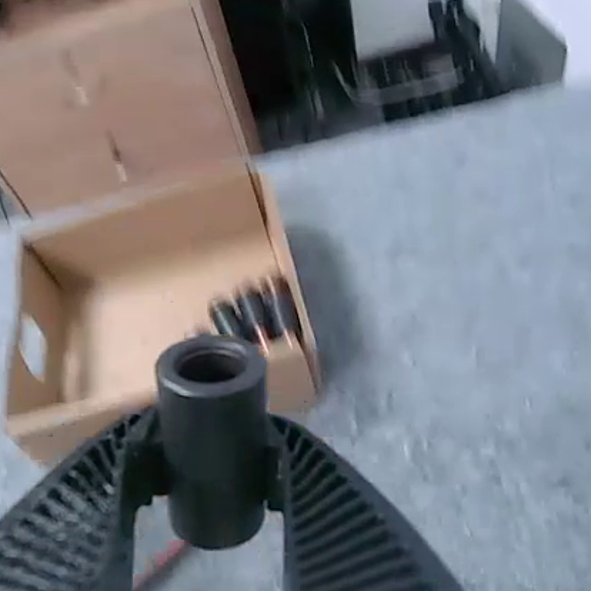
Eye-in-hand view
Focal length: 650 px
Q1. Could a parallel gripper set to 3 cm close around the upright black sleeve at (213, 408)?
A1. yes

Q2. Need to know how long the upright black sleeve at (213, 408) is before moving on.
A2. 4.2 cm

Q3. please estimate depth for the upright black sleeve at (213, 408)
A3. 11.0 cm

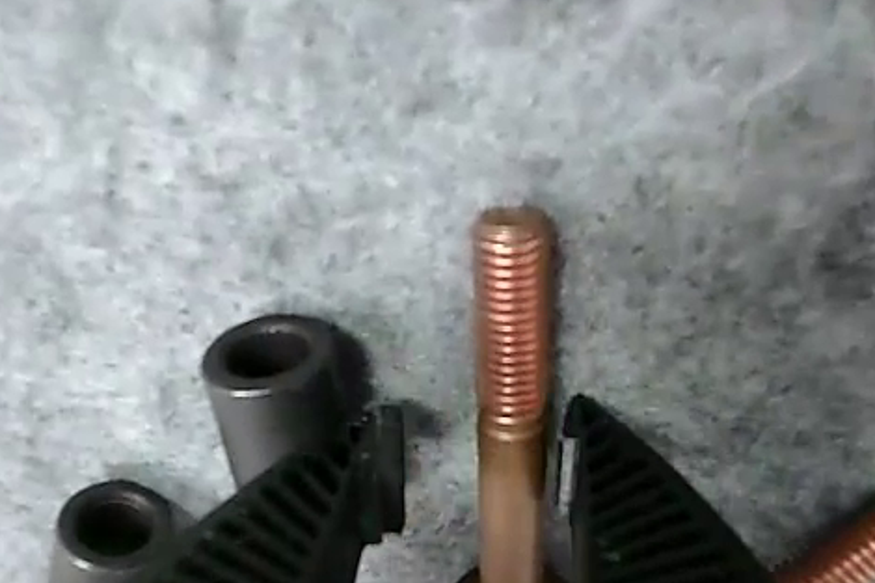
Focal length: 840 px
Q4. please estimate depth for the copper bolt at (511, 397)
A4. 11.6 cm

